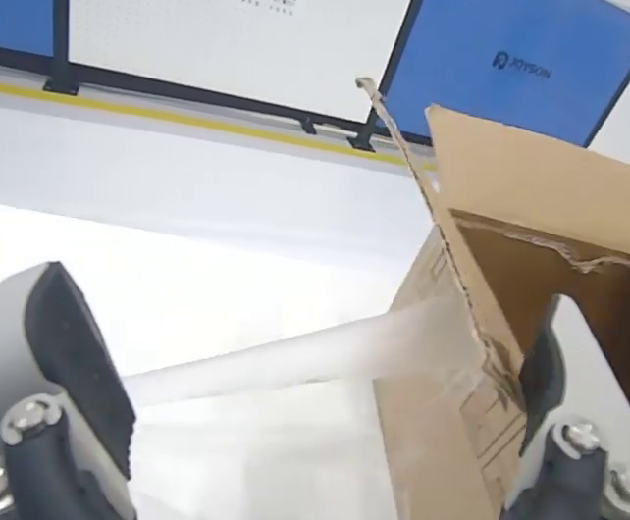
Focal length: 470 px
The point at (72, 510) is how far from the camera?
66mm
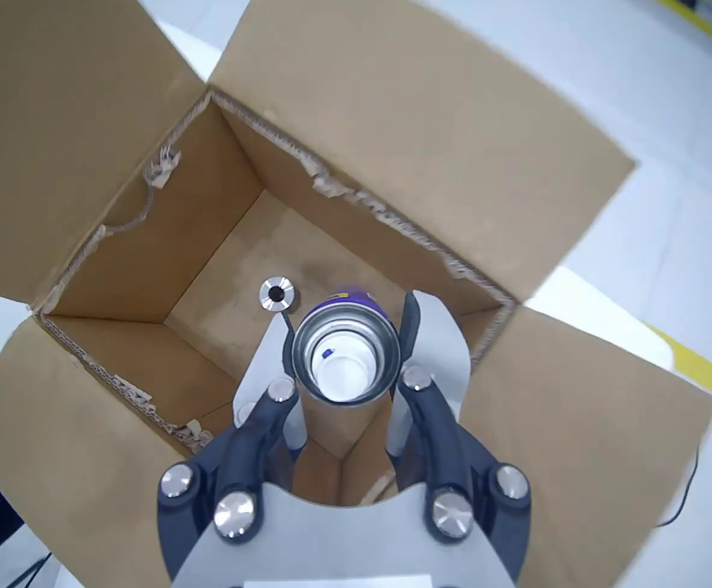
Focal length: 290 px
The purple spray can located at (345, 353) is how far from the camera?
98mm
